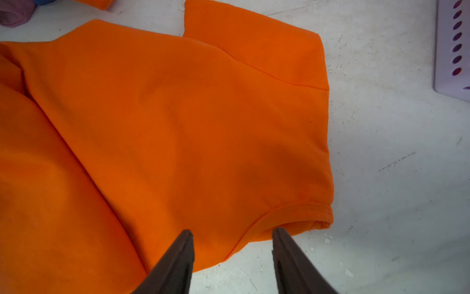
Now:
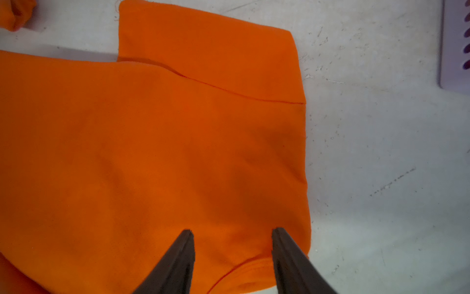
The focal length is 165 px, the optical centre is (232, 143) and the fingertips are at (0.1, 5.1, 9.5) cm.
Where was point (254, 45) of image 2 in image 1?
[290, 41]
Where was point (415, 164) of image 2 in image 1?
[415, 149]
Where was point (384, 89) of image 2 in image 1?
[390, 88]
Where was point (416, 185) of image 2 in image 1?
[416, 166]
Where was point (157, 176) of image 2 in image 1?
[212, 131]
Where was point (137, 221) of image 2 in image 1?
[195, 164]
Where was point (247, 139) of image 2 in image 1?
[282, 112]
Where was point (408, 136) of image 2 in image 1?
[410, 126]
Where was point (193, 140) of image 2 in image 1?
[241, 107]
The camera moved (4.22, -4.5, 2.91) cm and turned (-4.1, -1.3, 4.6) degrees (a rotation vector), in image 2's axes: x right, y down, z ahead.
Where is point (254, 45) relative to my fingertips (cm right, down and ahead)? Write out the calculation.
In image 1: (290, 41)
Lens distortion: small
Without the rotation = (290, 41) rotated by (4.1, 1.3, -4.6) degrees = (288, 18)
Parallax in x = 288 - 254 = 34 px
Pixels from centre = 288 - 232 = 56 px
Depth = (focal length * move right - pixels from centre * move ahead) / parallax = (165 * 4.22 - 56 * 2.91) / 34 = (696.3 - 162.96) / 34 = 533.34 / 34 = 15.7 cm
Right of the camera ≈ 2.1 cm
Down from the camera ≈ -8.7 cm
From the fingertips = (right, down, depth) - fingertips = (2.1, -8.7, 15.7) - (0.1, 5.1, 9.5) = (2.0, -13.8, 6.2) cm
Would closing now pinch that exact spot? no
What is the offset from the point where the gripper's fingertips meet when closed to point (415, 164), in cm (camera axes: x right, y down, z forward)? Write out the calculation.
In image 1: (415, 149)
Lens distortion: small
Without the rotation = (415, 149) rotated by (4.1, 1.3, -4.6) degrees = (424, 122)
Parallax in y = 122 - 164 = -42 px
Pixels from centre = 122 - 143 = -21 px
Depth = (focal length * move down - pixels from centre * move ahead) / parallax = (165 * (-4.5) - (-21) * 2.91) / (-42) = (-742.5 - (-61.11)) / (-42) = -681.39 / (-42) = 16.2 cm
Right of the camera ≈ 18.1 cm
Down from the camera ≈ 1.9 cm
From the fingertips = (right, down, depth) - fingertips = (18.1, 1.9, 16.2) - (0.1, 5.1, 9.5) = (18.0, -3.2, 6.7) cm
Would closing now pinch that exact spot? no
